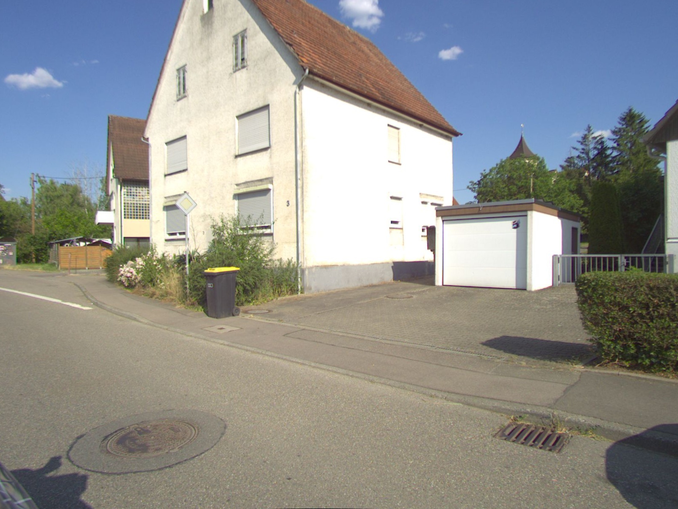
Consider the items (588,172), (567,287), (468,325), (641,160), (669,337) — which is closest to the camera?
(669,337)

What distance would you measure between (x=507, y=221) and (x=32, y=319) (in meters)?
13.1

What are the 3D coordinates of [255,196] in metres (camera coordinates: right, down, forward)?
(-2.81, -1.89, 14.16)

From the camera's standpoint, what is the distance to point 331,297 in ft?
41.8

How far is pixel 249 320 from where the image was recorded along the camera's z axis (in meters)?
9.13

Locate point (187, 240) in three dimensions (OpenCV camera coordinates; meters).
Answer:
(-6.21, -0.54, 17.06)

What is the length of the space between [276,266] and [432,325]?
6.55 meters

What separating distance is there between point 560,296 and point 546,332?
15.9 ft

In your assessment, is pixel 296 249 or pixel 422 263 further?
pixel 422 263

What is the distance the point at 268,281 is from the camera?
40.2ft

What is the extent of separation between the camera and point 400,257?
16785 millimetres

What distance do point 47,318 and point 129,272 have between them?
443cm

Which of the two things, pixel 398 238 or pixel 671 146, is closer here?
pixel 671 146

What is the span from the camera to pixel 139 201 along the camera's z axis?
3097cm

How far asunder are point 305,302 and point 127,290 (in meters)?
8.10

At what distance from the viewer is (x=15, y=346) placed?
7.20m

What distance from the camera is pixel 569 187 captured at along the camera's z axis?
64.6 metres

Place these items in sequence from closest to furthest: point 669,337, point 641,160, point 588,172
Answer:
point 669,337 < point 641,160 < point 588,172

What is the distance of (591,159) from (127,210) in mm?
71730

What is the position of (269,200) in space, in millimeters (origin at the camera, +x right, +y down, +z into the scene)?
(-2279, -1719, 13729)

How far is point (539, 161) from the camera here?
6818cm

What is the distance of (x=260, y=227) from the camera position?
551 inches

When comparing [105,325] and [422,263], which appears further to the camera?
[422,263]
